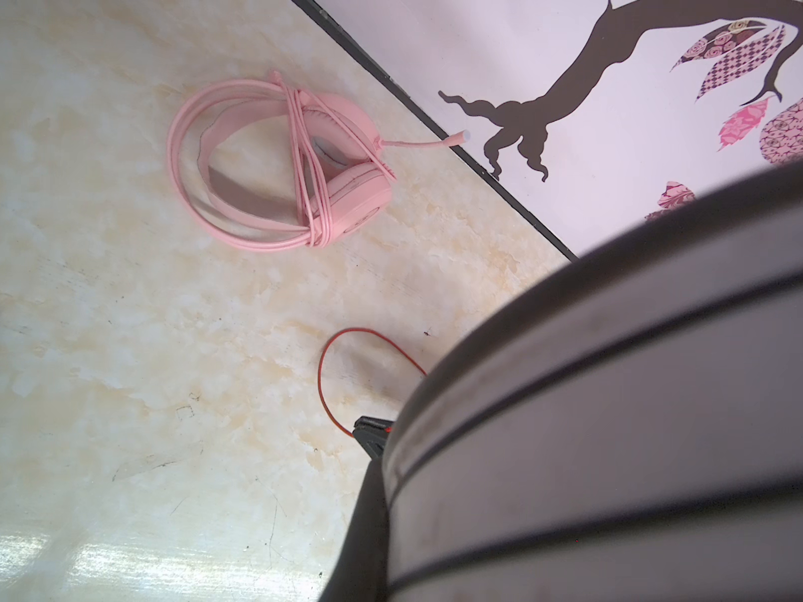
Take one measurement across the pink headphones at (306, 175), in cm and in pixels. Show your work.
Actual span ≈ 23.5 cm
Edge pixels: (169, 132), (389, 201)
Span in pixels = sqrt((389 - 169)^2 + (201 - 132)^2) = 231 px
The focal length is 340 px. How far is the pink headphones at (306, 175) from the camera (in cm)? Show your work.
Depth = focal length * actual span / span in pixels = 340 * 23.5 / 231 = 34.6 cm
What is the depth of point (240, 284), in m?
0.37
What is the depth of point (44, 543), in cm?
26.9
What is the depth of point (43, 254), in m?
0.29
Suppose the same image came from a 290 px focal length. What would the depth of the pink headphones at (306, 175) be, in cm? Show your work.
Depth = focal length * actual span / span in pixels = 290 * 23.5 / 231 = 29.5 cm
